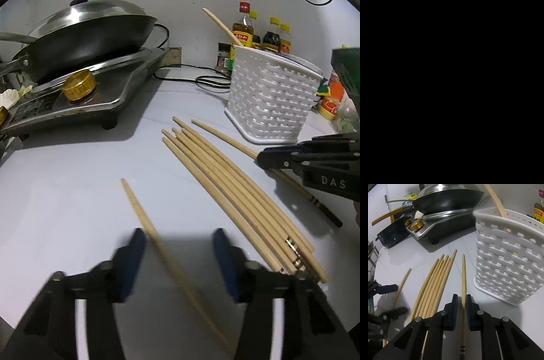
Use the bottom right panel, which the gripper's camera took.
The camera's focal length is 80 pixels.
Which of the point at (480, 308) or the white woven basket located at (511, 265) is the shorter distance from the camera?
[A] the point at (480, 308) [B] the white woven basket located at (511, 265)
B
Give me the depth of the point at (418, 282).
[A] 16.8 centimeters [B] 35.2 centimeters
A
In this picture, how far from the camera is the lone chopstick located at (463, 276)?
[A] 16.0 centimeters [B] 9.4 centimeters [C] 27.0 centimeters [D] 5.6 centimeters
A
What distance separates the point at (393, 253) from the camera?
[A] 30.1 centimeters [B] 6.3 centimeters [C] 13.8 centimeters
A
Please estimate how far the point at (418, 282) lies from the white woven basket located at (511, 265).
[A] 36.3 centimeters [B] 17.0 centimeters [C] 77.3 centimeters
B
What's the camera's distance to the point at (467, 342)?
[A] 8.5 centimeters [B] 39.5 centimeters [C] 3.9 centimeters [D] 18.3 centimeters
A
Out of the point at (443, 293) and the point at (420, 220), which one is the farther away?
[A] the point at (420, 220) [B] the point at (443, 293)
A
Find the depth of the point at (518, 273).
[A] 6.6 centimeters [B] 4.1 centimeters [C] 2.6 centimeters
A
